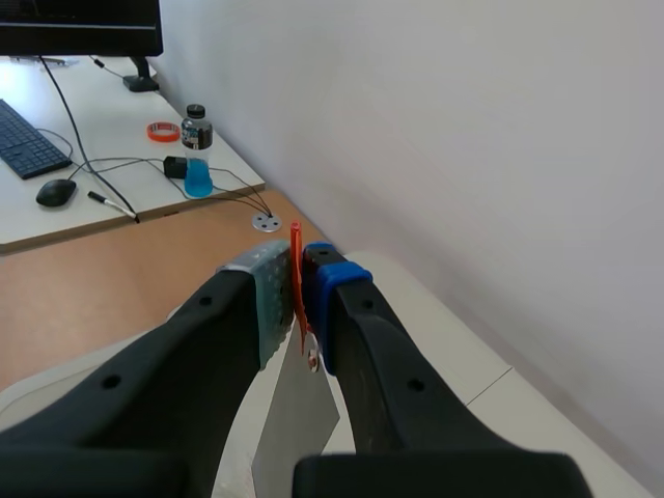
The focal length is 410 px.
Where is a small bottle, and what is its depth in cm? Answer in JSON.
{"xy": [197, 129], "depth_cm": 90.4}
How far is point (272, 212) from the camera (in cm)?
104.1
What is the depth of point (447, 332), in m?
0.555
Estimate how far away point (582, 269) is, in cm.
54.8
